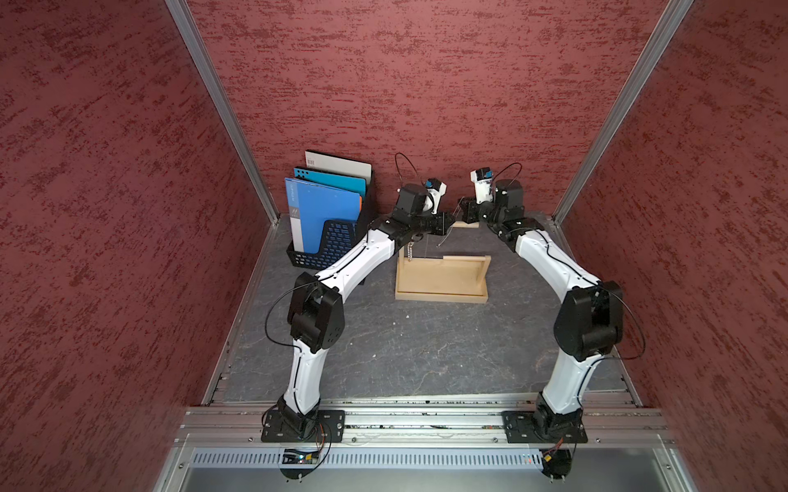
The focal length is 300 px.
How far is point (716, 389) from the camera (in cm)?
63.9
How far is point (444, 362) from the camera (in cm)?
86.4
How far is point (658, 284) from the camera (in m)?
0.79
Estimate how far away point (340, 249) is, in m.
0.94
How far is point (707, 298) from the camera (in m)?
0.66
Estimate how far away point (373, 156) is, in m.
1.04
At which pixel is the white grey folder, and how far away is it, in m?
(336, 165), 0.997 m
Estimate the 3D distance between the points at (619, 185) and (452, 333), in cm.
69.5
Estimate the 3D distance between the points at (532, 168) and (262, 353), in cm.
109.4
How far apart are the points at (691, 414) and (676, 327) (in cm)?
19.7
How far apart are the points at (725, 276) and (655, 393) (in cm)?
37.7
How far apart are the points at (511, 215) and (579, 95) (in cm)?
49.8
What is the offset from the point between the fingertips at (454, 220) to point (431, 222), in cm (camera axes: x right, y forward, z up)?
-7.5, -9.2, -1.2
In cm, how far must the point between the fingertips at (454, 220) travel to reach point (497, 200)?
16.1
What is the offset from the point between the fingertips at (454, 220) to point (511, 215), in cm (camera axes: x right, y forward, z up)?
10.8, -14.8, 0.0
